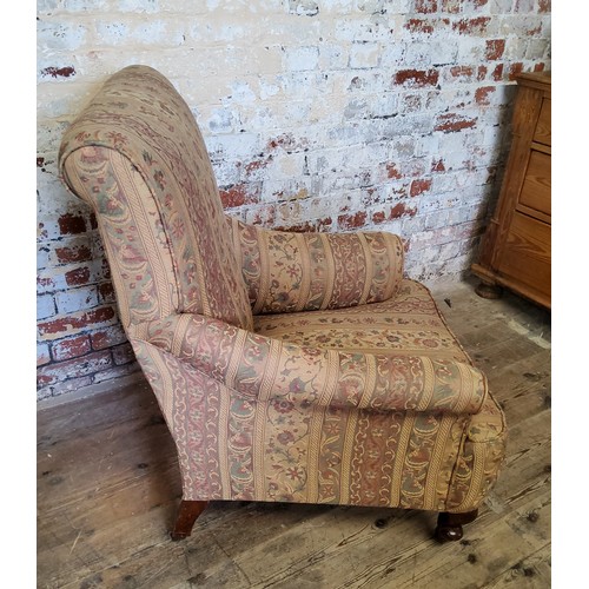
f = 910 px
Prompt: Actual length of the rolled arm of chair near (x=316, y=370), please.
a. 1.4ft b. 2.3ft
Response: b

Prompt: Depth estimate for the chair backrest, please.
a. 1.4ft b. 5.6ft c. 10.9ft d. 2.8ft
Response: b

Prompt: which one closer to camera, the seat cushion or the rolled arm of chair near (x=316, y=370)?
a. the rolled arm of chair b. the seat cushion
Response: a

